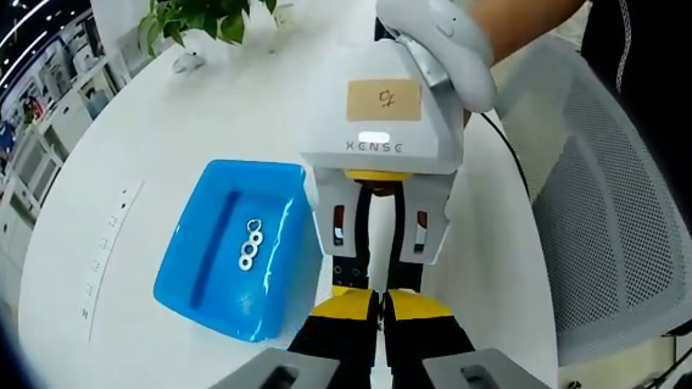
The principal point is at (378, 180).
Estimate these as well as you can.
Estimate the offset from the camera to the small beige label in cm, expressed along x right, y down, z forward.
(-0.3, -2.6, 8.7)
